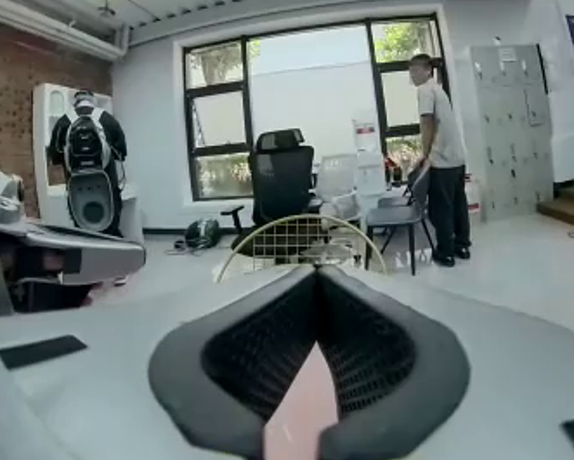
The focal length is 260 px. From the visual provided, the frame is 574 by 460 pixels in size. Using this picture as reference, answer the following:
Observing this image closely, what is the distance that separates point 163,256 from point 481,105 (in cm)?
359.3

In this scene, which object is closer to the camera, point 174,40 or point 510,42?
point 510,42

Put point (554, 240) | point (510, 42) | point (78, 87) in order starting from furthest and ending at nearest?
1. point (78, 87)
2. point (510, 42)
3. point (554, 240)

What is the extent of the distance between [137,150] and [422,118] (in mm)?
3476

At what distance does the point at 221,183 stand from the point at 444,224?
2.78 meters

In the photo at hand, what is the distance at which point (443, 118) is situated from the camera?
1.45 meters

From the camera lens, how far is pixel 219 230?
10.204ft

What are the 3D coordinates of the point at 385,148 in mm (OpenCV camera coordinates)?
(1199, -939, 2934)

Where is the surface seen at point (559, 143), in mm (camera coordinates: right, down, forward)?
(2841, -650, 1828)

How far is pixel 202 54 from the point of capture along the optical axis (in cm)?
303.7

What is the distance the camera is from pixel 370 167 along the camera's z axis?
2.44 metres

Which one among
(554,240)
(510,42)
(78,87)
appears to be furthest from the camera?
(78,87)

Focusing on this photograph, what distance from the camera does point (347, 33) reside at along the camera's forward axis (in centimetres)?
256.7

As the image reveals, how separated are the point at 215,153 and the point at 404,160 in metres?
2.47

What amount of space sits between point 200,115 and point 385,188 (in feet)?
8.59

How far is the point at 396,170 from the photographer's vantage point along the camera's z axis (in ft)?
9.22

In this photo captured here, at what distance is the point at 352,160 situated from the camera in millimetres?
2203

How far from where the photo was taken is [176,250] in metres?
2.92

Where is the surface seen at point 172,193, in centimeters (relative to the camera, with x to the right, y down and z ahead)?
(-150.0, -41.1, 337.4)

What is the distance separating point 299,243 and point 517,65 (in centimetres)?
277.3

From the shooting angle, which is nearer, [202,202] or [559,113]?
[559,113]

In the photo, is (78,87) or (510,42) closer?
(510,42)

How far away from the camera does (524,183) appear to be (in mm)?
2074
